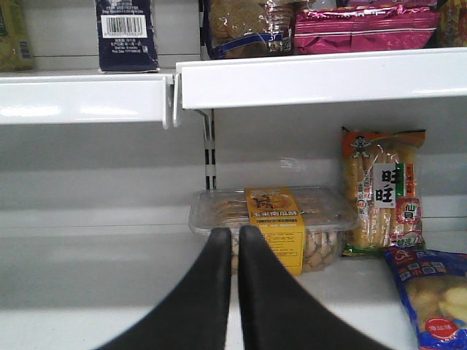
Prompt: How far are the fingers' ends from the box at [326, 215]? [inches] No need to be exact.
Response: approximately 16 inches

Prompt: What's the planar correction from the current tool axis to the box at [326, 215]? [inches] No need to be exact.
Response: right 5 inches, then down 7 inches

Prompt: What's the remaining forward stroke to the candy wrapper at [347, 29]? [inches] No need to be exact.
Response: approximately 9 inches

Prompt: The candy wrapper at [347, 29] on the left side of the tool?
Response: nope

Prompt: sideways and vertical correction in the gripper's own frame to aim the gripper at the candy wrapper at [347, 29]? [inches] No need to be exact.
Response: right 4 inches, then up 3 inches

